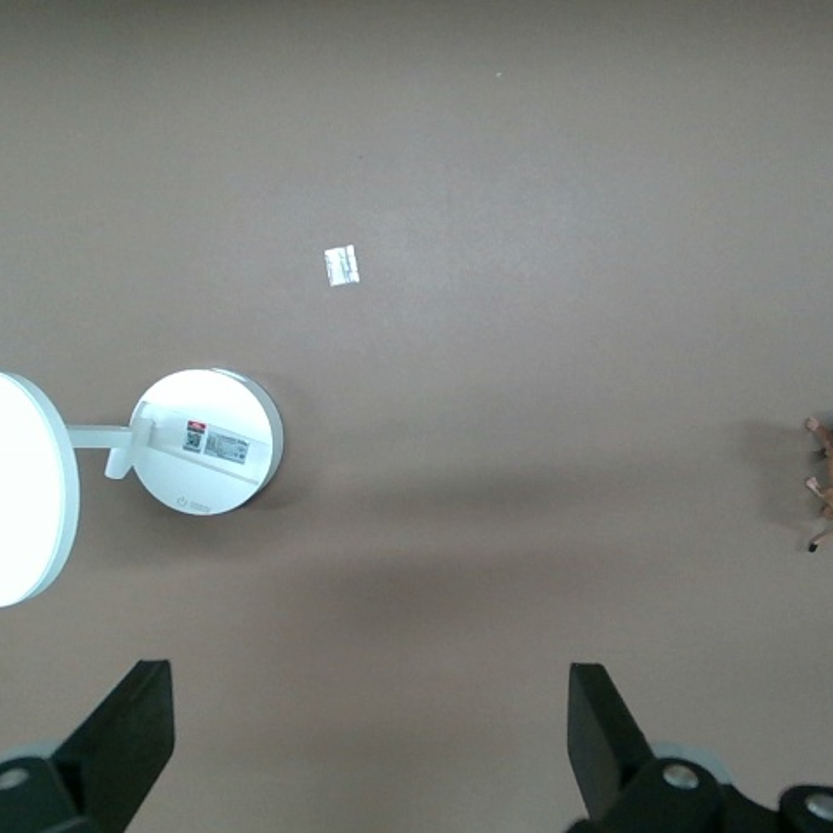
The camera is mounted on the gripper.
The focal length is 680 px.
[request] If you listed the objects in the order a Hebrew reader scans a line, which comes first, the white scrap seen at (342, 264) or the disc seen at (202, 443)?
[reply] The white scrap.
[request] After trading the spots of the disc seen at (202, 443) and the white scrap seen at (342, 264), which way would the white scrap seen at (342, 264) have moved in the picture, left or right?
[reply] Left.
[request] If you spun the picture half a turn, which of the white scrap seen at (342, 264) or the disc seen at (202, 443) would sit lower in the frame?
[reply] The white scrap.
